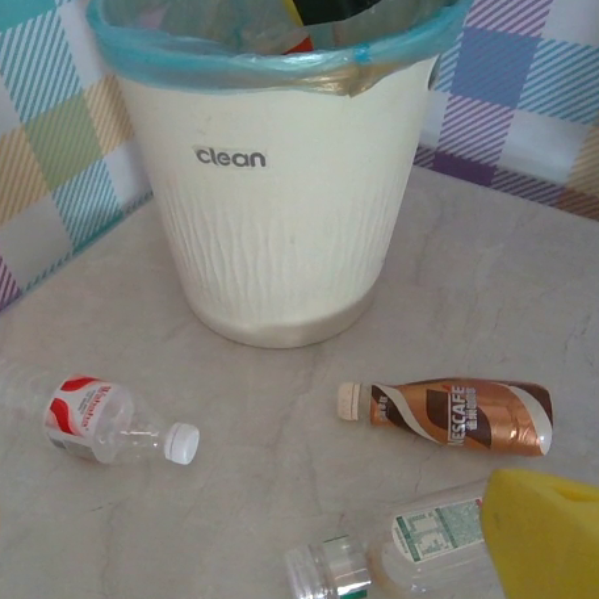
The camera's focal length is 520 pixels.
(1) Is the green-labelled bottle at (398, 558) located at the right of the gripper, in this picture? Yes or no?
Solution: yes
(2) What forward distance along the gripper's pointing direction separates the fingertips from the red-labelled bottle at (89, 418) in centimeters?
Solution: The red-labelled bottle at (89, 418) is 26.5cm ahead.
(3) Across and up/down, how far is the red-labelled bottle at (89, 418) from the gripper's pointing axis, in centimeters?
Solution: Move the gripper 11.5cm left and 19.4cm down.
